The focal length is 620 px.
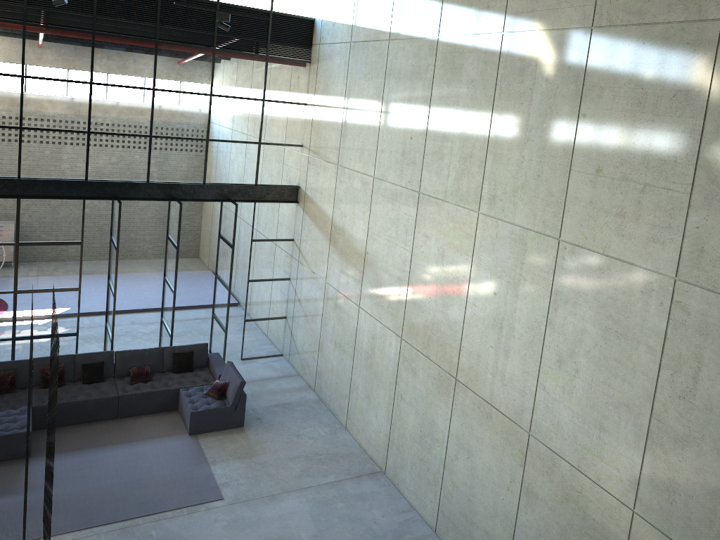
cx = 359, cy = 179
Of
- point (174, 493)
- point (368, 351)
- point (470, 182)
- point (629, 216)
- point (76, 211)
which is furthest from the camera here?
point (76, 211)

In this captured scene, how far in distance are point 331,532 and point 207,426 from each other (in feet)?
9.96

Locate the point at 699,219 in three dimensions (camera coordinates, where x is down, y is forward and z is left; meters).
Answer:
(0.34, 5.36, -2.95)

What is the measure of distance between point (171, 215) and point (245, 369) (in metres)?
3.57

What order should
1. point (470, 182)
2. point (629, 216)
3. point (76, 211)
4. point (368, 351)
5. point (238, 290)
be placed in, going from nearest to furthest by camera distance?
point (629, 216)
point (470, 182)
point (368, 351)
point (76, 211)
point (238, 290)

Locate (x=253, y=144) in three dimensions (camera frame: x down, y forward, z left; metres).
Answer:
(-0.73, 12.66, 2.19)

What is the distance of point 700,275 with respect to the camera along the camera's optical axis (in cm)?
534

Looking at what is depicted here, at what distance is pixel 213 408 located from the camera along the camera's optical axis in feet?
34.1

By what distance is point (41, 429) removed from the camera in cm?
1000

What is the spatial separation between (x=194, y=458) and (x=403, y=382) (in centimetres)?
352

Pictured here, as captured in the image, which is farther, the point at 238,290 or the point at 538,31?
the point at 238,290

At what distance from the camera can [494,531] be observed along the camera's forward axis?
7517mm

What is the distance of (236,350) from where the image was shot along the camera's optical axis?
45.2 feet

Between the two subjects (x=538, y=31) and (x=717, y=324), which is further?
(x=538, y=31)

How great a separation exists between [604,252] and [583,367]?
4.04 ft

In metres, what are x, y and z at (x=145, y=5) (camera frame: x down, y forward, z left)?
(-3.18, 11.28, 3.92)

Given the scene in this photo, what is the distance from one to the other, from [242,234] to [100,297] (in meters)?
3.91

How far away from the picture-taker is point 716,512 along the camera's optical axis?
16.9 feet

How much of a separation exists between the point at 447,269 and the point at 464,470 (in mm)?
2598

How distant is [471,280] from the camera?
806 cm

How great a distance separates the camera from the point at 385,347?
9905 millimetres

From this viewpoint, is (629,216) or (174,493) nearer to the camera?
(629,216)

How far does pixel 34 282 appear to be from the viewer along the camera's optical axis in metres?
11.2
